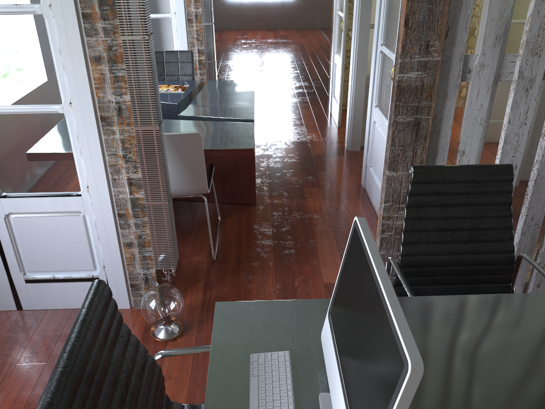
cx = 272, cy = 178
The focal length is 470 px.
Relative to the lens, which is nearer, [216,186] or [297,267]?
[297,267]

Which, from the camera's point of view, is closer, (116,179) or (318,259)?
(116,179)

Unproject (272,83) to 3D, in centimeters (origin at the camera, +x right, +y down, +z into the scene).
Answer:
(0, -139, 692)

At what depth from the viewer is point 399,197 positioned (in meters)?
2.27

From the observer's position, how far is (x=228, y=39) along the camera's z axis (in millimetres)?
10123

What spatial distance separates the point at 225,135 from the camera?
323 centimetres

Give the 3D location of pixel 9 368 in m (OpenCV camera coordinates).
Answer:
(-1.28, 0.92, 2.29)

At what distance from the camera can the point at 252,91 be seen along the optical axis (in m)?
4.19

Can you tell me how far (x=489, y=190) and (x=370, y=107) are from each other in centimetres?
181

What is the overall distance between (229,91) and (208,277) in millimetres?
1896

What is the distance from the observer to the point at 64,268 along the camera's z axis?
2.55m

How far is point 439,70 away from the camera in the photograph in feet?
6.58

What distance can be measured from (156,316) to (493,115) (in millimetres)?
3866

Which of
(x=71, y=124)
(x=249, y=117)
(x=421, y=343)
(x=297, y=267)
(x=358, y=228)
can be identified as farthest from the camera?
(x=249, y=117)

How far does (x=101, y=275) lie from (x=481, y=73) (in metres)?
2.15

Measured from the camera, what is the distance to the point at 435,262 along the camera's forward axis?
1.97 m

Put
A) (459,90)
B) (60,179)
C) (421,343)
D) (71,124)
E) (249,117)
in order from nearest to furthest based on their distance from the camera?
(421,343)
(71,124)
(60,179)
(249,117)
(459,90)

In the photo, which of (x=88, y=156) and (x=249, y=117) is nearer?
(x=88, y=156)

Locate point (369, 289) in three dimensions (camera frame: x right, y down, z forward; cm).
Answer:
(21, 24, 102)

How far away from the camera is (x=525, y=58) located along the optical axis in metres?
2.04

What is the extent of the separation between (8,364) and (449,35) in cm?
256

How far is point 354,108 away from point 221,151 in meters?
1.86

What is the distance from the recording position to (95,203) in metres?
2.35
